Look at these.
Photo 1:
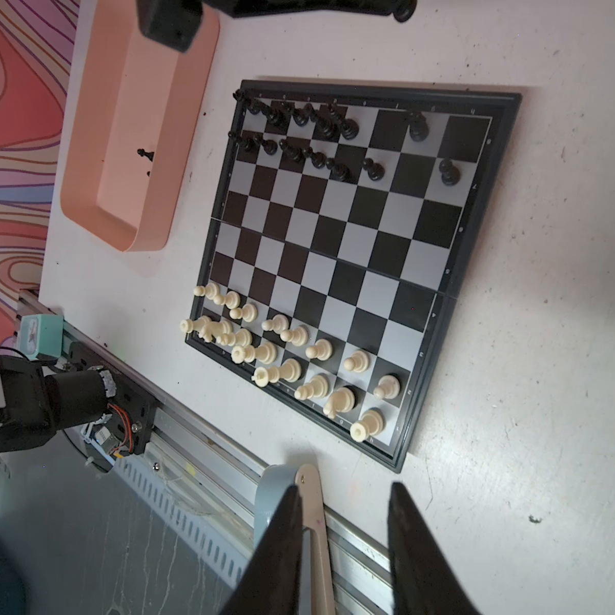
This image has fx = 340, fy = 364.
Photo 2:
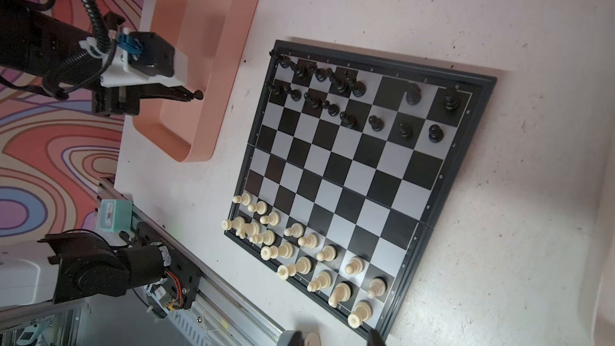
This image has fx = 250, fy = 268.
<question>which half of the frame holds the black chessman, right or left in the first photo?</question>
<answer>right</answer>
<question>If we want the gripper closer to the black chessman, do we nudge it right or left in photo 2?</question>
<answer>right</answer>
